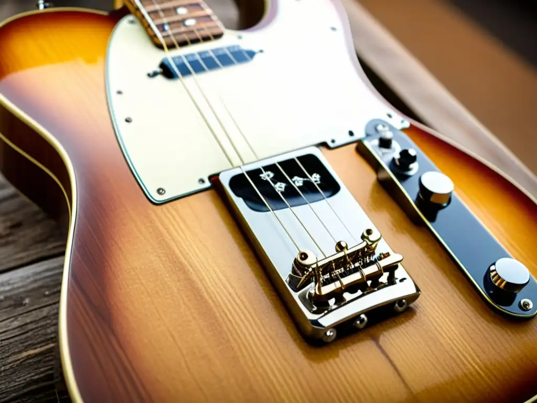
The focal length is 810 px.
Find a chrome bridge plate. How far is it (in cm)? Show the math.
Location: (317, 244)
Edge pixels: (250, 163), (378, 316)
Apparent size = √((378 - 250)² + (316 - 163)²) = 199 px
Actual size ≈ 9.9 cm
Depth = focal length × actual size / apparent size = 810 × 9.9 / 199 = 40.3 cm
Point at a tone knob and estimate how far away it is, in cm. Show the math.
Location: (509, 274)
Edge pixels: (490, 267), (529, 282)
Apparent size = √((529 - 490)² + (282 - 267)²) = 42 px
Actual size ≈ 2.0 cm
Depth = focal length × actual size / apparent size = 810 × 2.0 / 42 = 38.6 cm
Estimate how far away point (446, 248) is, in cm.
41.7
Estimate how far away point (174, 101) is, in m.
0.477
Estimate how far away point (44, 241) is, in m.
0.519
